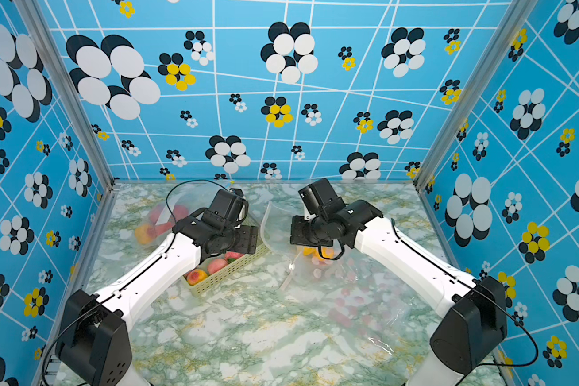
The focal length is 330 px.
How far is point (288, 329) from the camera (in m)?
0.883
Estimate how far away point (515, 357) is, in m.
0.859
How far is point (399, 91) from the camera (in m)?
0.986
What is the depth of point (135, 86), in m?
0.976
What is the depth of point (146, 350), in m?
0.851
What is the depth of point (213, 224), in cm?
64.2
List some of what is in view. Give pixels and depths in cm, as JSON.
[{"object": "pink peach front", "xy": [215, 265], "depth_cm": 94.1}]
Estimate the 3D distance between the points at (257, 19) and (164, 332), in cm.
86.1
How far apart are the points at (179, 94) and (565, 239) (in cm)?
102.4
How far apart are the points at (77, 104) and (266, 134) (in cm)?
60.2
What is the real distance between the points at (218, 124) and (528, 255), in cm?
92.7
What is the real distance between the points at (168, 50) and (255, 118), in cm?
33.1
